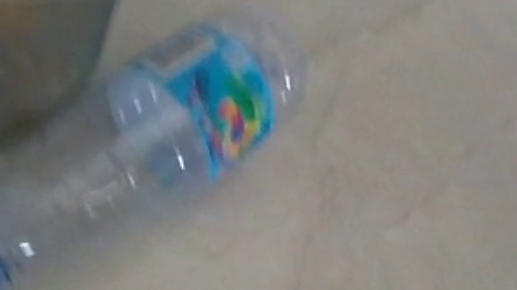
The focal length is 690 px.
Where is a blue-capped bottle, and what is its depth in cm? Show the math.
Pixel: (166, 126)
Opposite edges: (82, 98), (158, 211)
Span in pixels = √((158 − 82)² + (211 − 98)²) = 136 px
True span ≈ 6.7 cm
Distance = focal length × true span / span in pixels = 690 × 6.7 / 136 = 34.0 cm
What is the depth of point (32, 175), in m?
0.304
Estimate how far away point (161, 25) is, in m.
0.407
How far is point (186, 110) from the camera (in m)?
0.314
